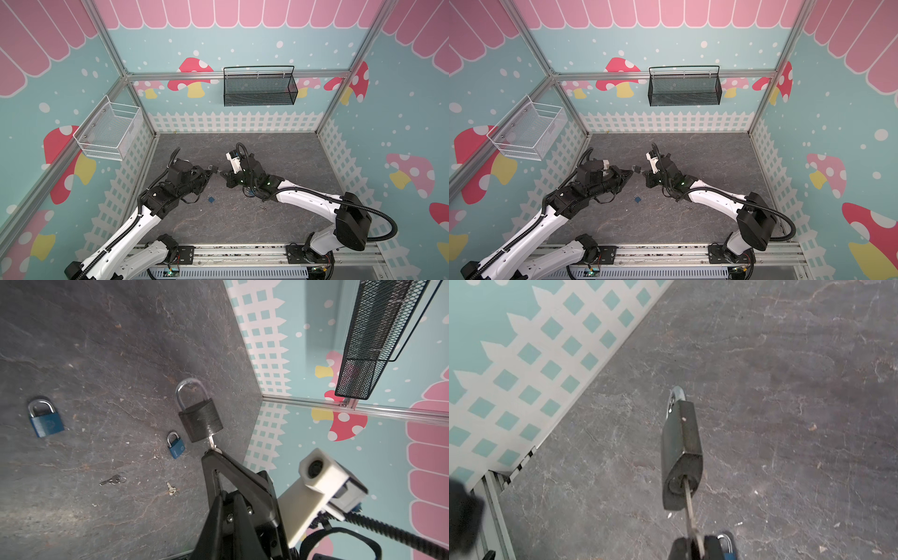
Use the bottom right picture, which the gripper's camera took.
[request] Let me know the depth of the point at (x=516, y=299).
[reply] 49.8 cm
[request] Is the point at (x=886, y=290) in front of the point at (x=869, y=547), as seen from the camera?
[reply] nope
[request] Looking at this photo, would you say the point at (x=878, y=311) is nearer to the camera than the point at (x=488, y=415)?
[reply] yep
[request] Range to the point at (x=601, y=299)?
[reply] 58.0 cm
[request] Camera-to-point at (x=548, y=555) range?
[reply] 42.5 cm
[request] Next, the distance between the point at (x=548, y=555) and the point at (x=869, y=547).
[reply] 39.0 cm
